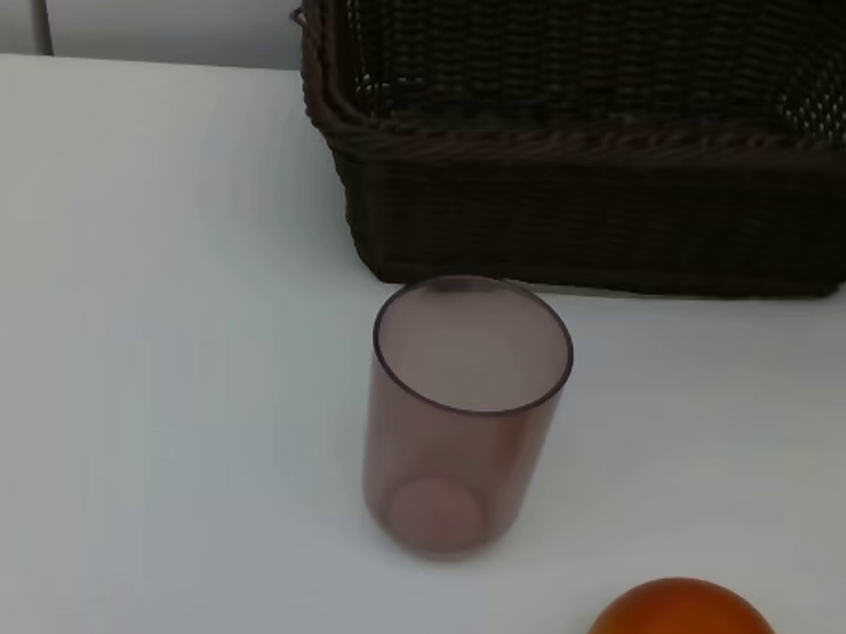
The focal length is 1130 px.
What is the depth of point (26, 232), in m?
0.577
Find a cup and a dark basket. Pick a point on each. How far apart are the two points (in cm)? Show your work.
Cup: pixel (470, 371), depth ≈ 44.0 cm
Dark basket: pixel (668, 139), depth ≈ 47.0 cm
Gap in the image plane ≈ 13.0 cm
Depth gap = 47.0 - 44.0 = 3.0 cm
Distance = sqrt(gap in the image plane^2 + depth gap^2) = sqrt(13.0^2 + 3.0^2) = 13.3 cm
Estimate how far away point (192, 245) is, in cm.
57.7
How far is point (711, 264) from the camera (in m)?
0.535
